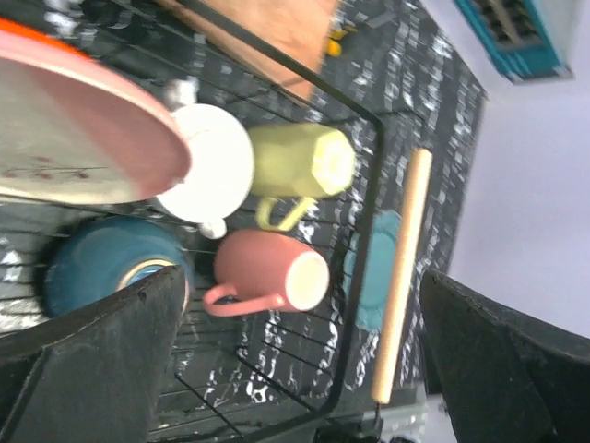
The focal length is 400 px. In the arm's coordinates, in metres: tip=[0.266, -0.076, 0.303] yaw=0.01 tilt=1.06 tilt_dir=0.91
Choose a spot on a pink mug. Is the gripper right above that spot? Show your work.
Pink mug: pixel (272, 272)
Spot straight below the gripper: (57, 217)
Error right in the image ≈ 0.147 m
Error up in the image ≈ -0.055 m
Image right, in the arm's axes = (cos(yaw), sin(yaw)) = (cos(0.01), sin(0.01)) = (1.000, 0.010)
Image up, in the arm's axes = (-sin(yaw), cos(yaw)) = (-0.010, 1.000)
Move = error right × image right + error up × image up = 0.147 × (1.000, 0.010) + (-0.055) × (-0.010, 1.000) = (0.148, -0.054) m
Goal = tip + move = (0.266, -0.076) + (0.148, -0.054) = (0.414, -0.130) m
Distance to move = √(0.148² + (-0.054)²) = 0.158 m
Lined up (within 0.02 m)? 0.158 ≥ 0.02, so no
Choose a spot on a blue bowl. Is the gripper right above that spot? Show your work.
Blue bowl: pixel (123, 248)
Spot straight below the gripper: (57, 217)
Error right in the image ≈ 0.025 m
Error up in the image ≈ -0.021 m
Image right, in the arm's axes = (cos(yaw), sin(yaw)) = (cos(0.01), sin(0.01)) = (1.000, 0.010)
Image up, in the arm's axes = (-sin(yaw), cos(yaw)) = (-0.010, 1.000)
Move = error right × image right + error up × image up = 0.025 × (1.000, 0.010) + (-0.021) × (-0.010, 1.000) = (0.025, -0.021) m
Goal = tip + move = (0.266, -0.076) + (0.025, -0.021) = (0.291, -0.097) m
Distance to move = √(0.025² + (-0.021)²) = 0.033 m
Lined up (within 0.02 m)? 0.033 ≥ 0.02, so no
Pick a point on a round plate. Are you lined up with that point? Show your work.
Round plate: pixel (46, 131)
Spot straight below the gripper: (57, 217)
Error right in the image ≈ -0.036 m
Error up in the image ≈ 0.060 m
Image right, in the arm's axes = (cos(yaw), sin(yaw)) = (cos(0.01), sin(0.01)) = (1.000, 0.010)
Image up, in the arm's axes = (-sin(yaw), cos(yaw)) = (-0.010, 1.000)
Move = error right × image right + error up × image up = -0.036 × (1.000, 0.010) + 0.060 × (-0.010, 1.000) = (-0.037, 0.060) m
Goal = tip + move = (0.266, -0.076) + (-0.037, 0.060) = (0.229, -0.016) m
Distance to move = √((-0.037)² + 0.060²) = 0.070 m
Lined up (within 0.02 m)? 0.070 ≥ 0.02, so no
